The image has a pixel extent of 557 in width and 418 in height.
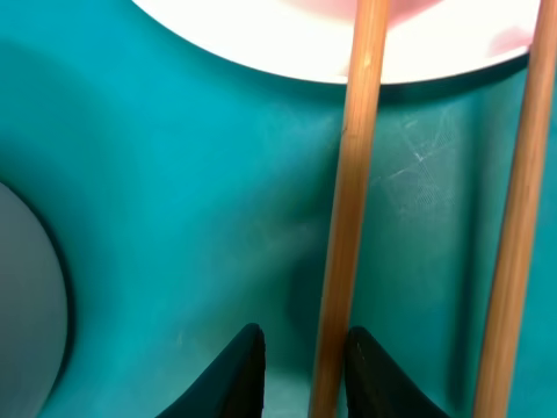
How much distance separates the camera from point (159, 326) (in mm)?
123

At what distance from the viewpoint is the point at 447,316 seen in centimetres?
10.6

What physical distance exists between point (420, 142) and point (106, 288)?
0.110 m

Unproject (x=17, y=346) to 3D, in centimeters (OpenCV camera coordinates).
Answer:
(-6.7, 3.6, 10.1)

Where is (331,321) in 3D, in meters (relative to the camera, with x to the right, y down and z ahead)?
(0.013, 0.027, 0.092)

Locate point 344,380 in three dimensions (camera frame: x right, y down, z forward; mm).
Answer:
(17, 44, 96)

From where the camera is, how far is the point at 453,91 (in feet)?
0.349

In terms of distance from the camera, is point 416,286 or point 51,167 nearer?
point 416,286

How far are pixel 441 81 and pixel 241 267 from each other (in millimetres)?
82

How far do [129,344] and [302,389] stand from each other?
0.188ft

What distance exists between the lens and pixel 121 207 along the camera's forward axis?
0.413ft

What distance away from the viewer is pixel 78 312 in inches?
5.04

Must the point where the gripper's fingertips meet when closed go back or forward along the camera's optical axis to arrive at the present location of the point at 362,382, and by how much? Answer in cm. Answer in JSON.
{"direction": "back", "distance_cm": 2.5}

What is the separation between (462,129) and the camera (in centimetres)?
10.6

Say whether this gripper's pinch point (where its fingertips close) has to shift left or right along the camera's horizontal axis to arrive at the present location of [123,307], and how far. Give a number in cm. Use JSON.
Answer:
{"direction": "left", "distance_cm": 5.6}

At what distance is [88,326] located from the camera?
127 mm

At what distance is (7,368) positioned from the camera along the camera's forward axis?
97 millimetres

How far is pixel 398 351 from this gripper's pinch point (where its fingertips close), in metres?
0.033

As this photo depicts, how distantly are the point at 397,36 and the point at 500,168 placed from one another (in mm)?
48

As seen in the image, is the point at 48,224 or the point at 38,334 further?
the point at 48,224

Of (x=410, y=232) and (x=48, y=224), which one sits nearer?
(x=410, y=232)

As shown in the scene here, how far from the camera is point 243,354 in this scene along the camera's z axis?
7.7cm

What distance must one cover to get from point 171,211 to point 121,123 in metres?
0.034

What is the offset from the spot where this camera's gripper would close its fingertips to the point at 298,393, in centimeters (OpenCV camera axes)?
(0.0, 2.1, 1.9)

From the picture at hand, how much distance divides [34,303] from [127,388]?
0.131 feet
